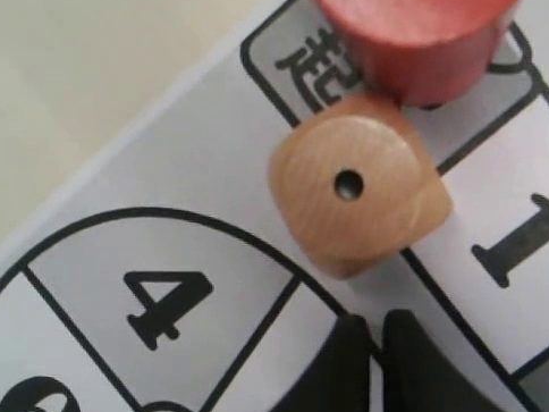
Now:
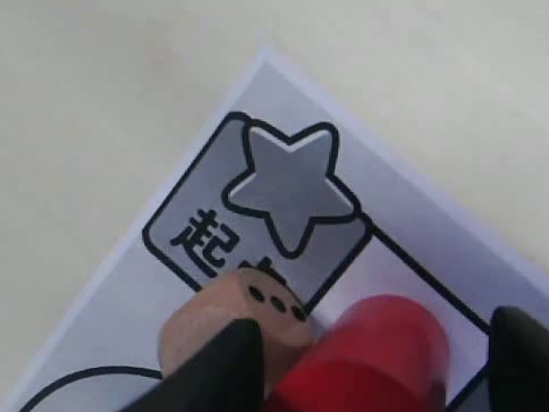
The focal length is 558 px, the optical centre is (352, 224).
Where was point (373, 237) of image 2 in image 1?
[539, 97]
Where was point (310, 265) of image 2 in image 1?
[448, 119]
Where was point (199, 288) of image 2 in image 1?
[297, 125]
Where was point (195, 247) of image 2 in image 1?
[306, 76]
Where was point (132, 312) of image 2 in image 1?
[207, 145]
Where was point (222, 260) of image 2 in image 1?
[338, 97]
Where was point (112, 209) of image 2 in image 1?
[208, 10]
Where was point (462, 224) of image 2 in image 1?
out of view
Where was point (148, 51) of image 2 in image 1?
out of view
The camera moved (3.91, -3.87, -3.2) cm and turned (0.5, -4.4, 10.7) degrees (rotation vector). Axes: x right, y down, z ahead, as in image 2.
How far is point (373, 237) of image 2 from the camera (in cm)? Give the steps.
Same point in image 1: (539, 97)
Lens distortion: small
With the camera's turn undone = (539, 97) rotated by (-0.5, 4.4, -10.7) degrees = (560, 61)
Parallax in x = 560 - 373 = 187 px
Pixels from centre = 560 - 352 = 208 px
Depth = (focal length · move right - pixels from centre · move ahead) / parallax = (558 · 3.91 - 208 · (-3.2)) / 187 = (2181.78 - (-665.6)) / 187 = 2847.38 / 187 = 15.2 cm
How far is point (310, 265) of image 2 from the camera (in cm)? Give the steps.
Same point in image 1: (448, 119)
Lens distortion: small
With the camera's turn undone = (448, 119) rotated by (-0.5, 4.4, -10.7) degrees = (471, 102)
Parallax in y = 102 - 265 = -163 px
Pixels from centre = 102 - 224 = -122 px
Depth = (focal length · move down - pixels from centre · move ahead) / parallax = (558 · (-3.87) - (-122) · (-3.2)) / (-163) = (-2159.46 - 390.4) / (-163) = -2549.86 / (-163) = 15.6 cm
